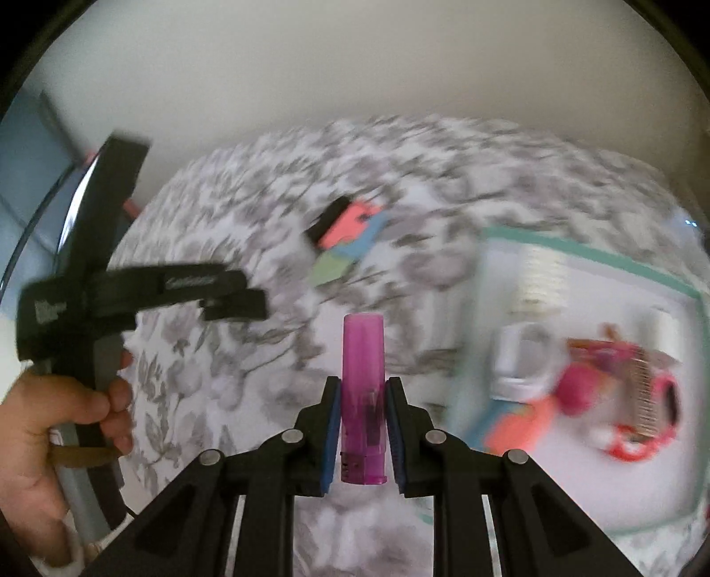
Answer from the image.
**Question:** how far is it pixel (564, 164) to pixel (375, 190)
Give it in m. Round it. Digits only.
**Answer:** 0.29

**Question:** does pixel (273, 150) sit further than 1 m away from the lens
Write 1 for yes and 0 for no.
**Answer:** 0

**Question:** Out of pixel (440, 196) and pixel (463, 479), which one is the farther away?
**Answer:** pixel (440, 196)

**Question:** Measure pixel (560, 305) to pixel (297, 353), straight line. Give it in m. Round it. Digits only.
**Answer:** 0.21

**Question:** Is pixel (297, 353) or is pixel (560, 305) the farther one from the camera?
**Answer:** pixel (297, 353)

